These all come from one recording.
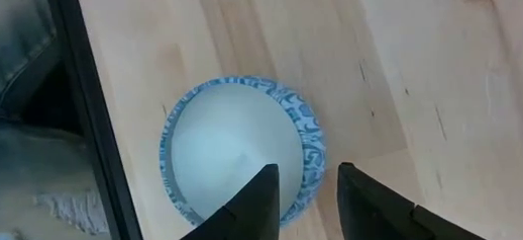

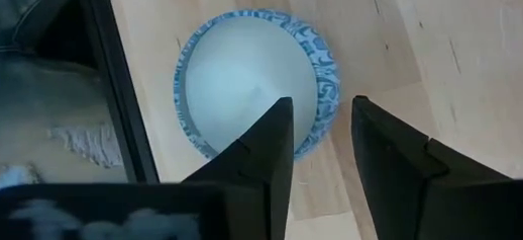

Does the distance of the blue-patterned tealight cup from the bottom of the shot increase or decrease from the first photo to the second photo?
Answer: increase
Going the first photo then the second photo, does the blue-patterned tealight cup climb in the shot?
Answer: yes
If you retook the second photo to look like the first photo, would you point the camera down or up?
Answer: up
